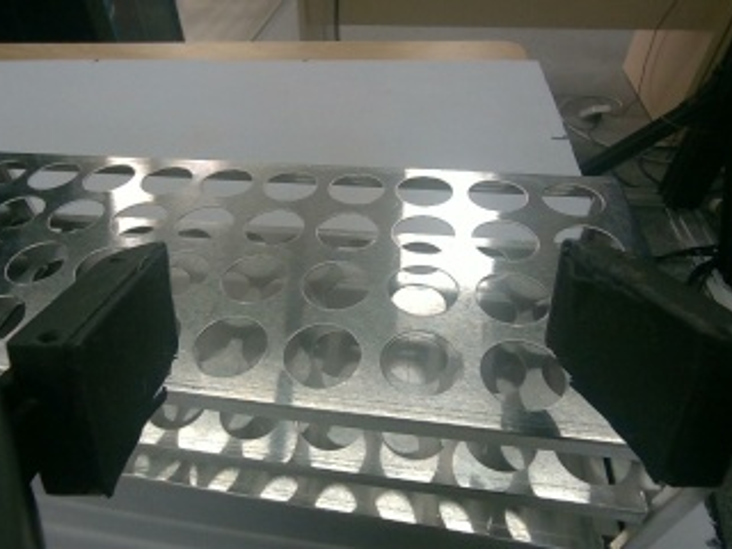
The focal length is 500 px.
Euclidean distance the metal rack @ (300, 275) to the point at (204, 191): 6.7 centimetres.
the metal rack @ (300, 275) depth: 12.7 centimetres.
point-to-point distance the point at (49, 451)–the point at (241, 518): 10.9 centimetres.
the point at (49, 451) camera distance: 6.5 centimetres.
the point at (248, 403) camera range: 9.4 centimetres.
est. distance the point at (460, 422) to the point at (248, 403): 4.0 centimetres.
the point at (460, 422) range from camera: 9.1 centimetres.
